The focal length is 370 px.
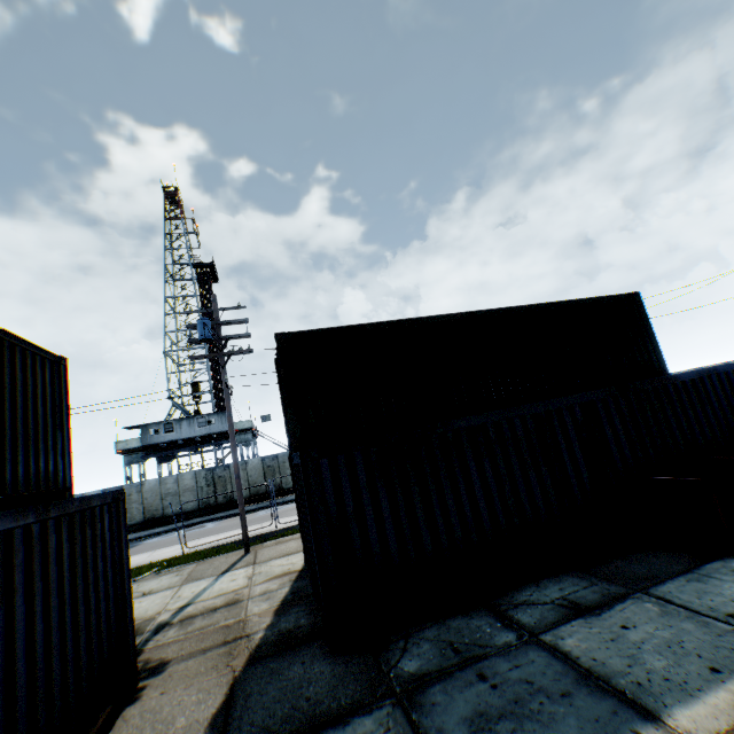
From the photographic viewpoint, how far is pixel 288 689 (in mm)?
4867

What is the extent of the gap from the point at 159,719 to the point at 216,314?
12374 mm

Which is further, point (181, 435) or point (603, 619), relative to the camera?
point (181, 435)

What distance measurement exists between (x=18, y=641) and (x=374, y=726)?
3.66 m

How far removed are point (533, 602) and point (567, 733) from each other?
2.50m

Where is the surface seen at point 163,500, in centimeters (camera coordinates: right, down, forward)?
(-1500, 985, 2705)

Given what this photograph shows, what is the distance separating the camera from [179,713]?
4840 millimetres

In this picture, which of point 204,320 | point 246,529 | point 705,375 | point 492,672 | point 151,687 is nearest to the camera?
point 492,672

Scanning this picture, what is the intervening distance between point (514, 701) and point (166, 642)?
652 centimetres

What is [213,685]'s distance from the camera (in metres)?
5.33

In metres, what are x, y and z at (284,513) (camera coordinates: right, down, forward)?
(-4.87, 8.69, 21.81)

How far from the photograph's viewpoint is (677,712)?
3.36 metres

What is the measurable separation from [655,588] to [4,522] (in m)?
8.19

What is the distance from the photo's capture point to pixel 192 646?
670 centimetres

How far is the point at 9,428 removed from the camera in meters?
6.00

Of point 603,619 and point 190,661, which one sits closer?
point 603,619

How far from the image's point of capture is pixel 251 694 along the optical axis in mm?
4930

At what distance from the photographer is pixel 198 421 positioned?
106 feet

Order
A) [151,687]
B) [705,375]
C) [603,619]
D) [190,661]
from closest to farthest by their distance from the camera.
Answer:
[603,619] → [151,687] → [190,661] → [705,375]

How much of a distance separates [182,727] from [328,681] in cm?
183

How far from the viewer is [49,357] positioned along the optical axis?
24.4 feet

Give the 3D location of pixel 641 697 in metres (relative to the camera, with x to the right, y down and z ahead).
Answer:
(2.69, 3.24, 3.60)

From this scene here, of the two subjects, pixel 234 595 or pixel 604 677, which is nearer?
pixel 604 677
